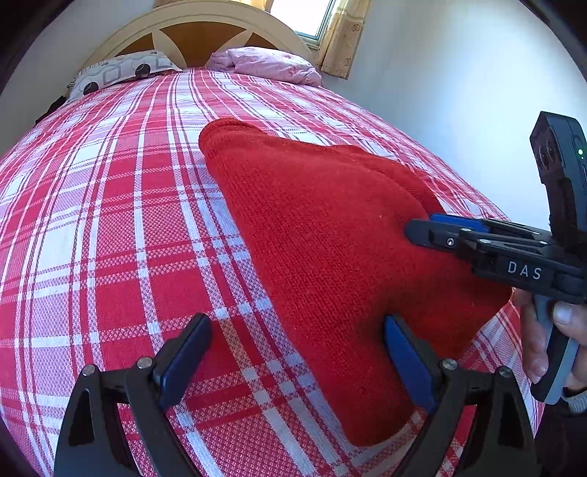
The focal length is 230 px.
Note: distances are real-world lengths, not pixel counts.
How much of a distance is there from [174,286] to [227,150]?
0.112m

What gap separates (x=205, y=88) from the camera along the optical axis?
1.692 ft

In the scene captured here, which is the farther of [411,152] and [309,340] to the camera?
[411,152]

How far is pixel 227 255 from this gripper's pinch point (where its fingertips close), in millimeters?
59

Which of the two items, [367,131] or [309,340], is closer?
[309,340]

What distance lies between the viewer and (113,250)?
119 millimetres

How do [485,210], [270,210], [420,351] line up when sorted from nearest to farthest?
[420,351] < [270,210] < [485,210]

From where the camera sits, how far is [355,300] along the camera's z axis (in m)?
0.102

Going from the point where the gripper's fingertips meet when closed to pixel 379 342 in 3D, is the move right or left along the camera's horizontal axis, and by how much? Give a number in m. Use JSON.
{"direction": "right", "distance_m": 0.041}

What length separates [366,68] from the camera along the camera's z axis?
141.9 cm

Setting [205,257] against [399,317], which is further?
[205,257]

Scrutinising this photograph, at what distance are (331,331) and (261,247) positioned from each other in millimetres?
57

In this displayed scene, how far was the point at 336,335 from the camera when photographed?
0.095 metres

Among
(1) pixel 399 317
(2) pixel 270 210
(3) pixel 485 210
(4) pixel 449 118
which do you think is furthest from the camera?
(4) pixel 449 118

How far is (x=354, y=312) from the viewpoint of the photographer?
0.327 feet

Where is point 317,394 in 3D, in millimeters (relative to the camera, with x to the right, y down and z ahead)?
(12, 75, 102)

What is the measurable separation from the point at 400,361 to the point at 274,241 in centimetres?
8.6

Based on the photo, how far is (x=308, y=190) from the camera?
0.132 metres

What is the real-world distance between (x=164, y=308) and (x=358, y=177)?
15.7cm

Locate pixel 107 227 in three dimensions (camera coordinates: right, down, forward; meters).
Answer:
(-0.145, -0.020, 0.129)

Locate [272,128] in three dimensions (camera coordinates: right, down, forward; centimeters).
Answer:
(-3.9, -20.3, 33.0)

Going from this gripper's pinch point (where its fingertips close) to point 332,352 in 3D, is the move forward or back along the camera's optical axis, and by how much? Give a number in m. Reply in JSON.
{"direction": "back", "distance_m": 0.037}

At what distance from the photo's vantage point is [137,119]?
27.1 cm

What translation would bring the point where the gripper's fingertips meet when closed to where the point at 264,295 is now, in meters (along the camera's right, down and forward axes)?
(-0.019, -0.009, 0.005)

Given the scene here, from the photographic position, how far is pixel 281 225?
12.0cm

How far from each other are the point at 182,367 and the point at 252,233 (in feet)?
0.259

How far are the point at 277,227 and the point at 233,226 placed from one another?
0.060m
